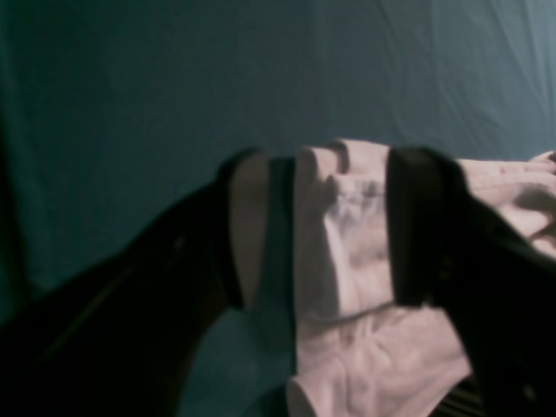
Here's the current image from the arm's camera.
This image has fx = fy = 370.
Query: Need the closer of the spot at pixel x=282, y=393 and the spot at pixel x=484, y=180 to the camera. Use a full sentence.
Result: When the spot at pixel x=282, y=393 and the spot at pixel x=484, y=180 are compared by distance to the camera, the closer is the spot at pixel x=282, y=393.
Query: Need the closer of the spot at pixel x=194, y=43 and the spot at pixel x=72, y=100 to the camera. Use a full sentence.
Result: When the spot at pixel x=194, y=43 and the spot at pixel x=72, y=100 are compared by distance to the camera, the closer is the spot at pixel x=72, y=100.
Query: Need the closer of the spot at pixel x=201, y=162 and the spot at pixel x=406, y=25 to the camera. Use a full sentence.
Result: When the spot at pixel x=201, y=162 and the spot at pixel x=406, y=25 are compared by distance to the camera, the closer is the spot at pixel x=201, y=162.
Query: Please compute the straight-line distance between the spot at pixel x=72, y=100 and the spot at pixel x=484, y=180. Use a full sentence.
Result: In the real scene, the spot at pixel x=72, y=100 and the spot at pixel x=484, y=180 are separated by 30.3 centimetres, point to point.
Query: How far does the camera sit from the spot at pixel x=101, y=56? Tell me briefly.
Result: The depth of the spot at pixel x=101, y=56 is 16.4 centimetres.
